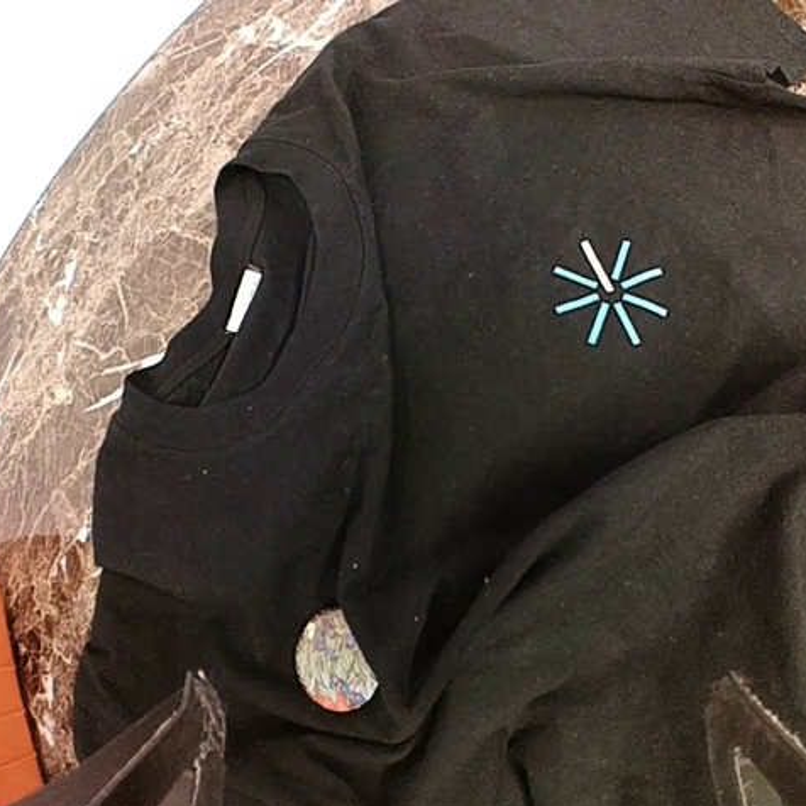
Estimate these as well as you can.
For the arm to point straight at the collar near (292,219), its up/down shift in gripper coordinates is 6.3 cm up.
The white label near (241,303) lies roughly 22.5 cm from the fingertips.
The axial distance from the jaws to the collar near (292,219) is 22.3 cm.
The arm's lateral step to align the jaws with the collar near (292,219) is 8.5 cm left.
